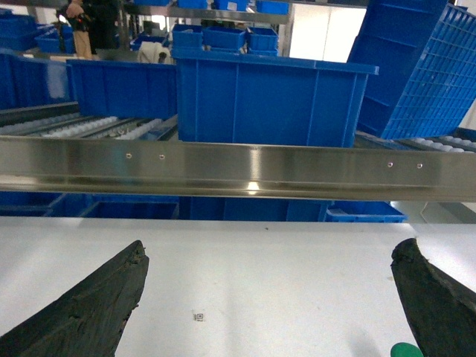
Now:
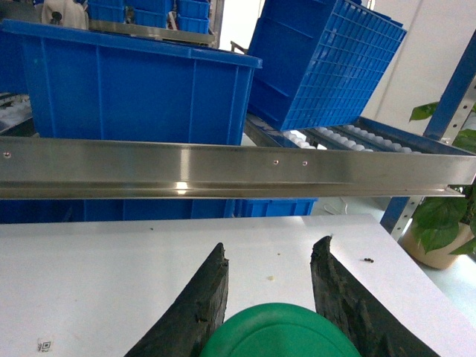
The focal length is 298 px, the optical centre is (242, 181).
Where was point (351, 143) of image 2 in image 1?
[459, 151]
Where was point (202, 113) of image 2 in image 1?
[321, 119]
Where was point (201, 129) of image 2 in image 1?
[318, 133]
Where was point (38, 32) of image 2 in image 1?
[194, 55]
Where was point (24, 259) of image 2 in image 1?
[166, 247]
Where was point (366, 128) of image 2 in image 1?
[468, 138]
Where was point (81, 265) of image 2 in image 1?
[213, 255]
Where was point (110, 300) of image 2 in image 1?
[244, 286]
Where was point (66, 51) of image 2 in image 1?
[214, 70]
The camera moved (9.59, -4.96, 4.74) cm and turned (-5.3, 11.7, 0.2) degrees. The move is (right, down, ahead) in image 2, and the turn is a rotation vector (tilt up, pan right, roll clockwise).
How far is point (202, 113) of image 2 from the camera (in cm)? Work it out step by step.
Match in image 1: (321, 119)
Lens distortion: small
With the camera's turn undone = (321, 119) rotated by (5.3, -11.7, -0.2) degrees = (259, 92)
Disparity in x = 259 − 202 = 57 px
Pixels from centre = 259 − 242 = 17 px
Depth = (focal length × move right − pixels from centre × move ahead) / disparity = (298 × 9.59 − 17 × 4.74) / 57 = (2857.82 − 80.58) / 57 = 2777.24 / 57 = 48.7 cm
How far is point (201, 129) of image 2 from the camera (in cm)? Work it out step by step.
Match in image 1: (318, 133)
Lens distortion: small
With the camera's turn undone = (318, 133) rotated by (5.3, -11.7, -0.2) degrees = (256, 106)
Disparity in x = 256 − 201 = 55 px
Pixels from centre = 256 − 242 = 14 px
Depth = (focal length × move right − pixels from centre × move ahead) / disparity = (298 × 9.59 − 14 × 4.74) / 55 = (2857.82 − 66.36) / 55 = 2791.46 / 55 = 50.8 cm
